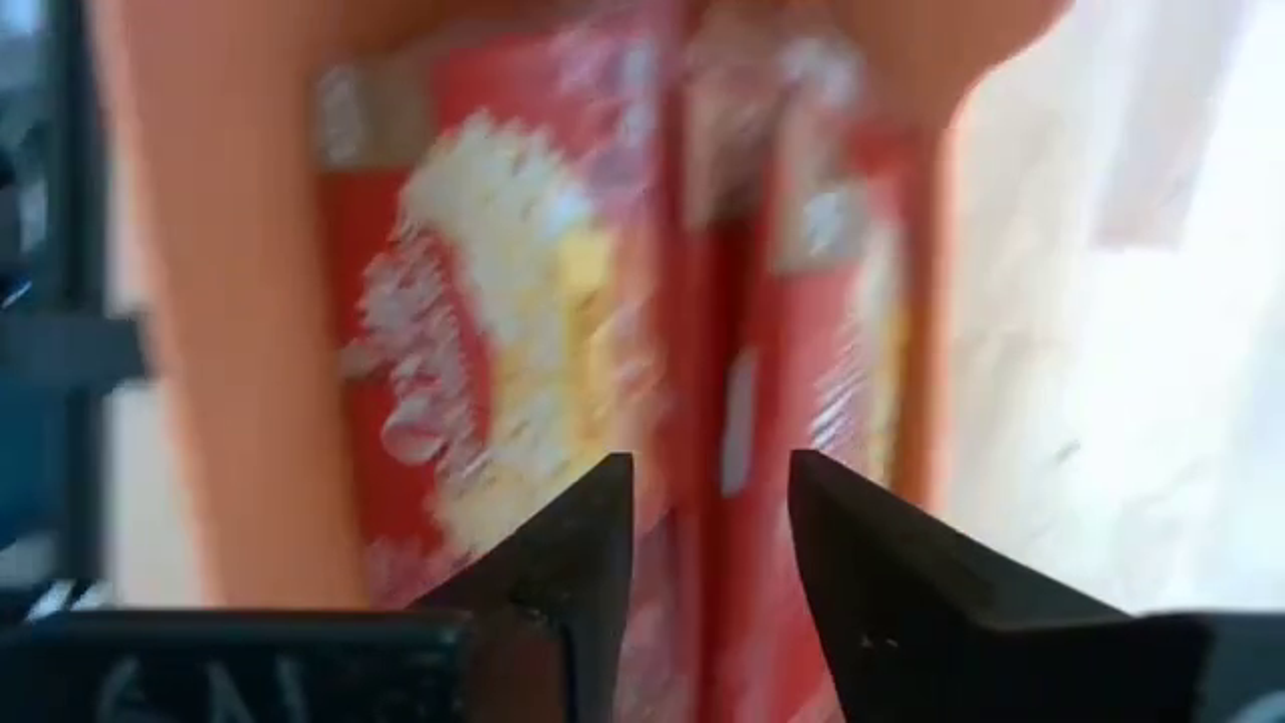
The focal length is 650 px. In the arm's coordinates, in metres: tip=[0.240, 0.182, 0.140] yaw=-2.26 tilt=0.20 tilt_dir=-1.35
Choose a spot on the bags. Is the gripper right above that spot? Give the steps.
Bags: pixel (502, 344)
Spot straight below the gripper: (664, 401)
Error right in the image ≈ -0.038 m
Error up in the image ≈ 0.014 m
Image right, in the arm's axes = (cos(yaw), sin(yaw)) = (cos(-2.26), sin(-2.26)) = (-0.636, -0.772)
Image up, in the arm's axes = (-sin(yaw), cos(yaw)) = (0.772, -0.636)
Move = error right × image right + error up × image up = -0.038 × (-0.636, -0.772) + 0.014 × (0.772, -0.636) = (0.035, 0.020) m
Target = tip + move = (0.240, 0.182) + (0.035, 0.020) = (0.275, 0.202) m
Length of the move = √(0.035² + 0.020²) = 0.040 m
Lined up (within 0.02 m)? 0.040 ≥ 0.02, so no
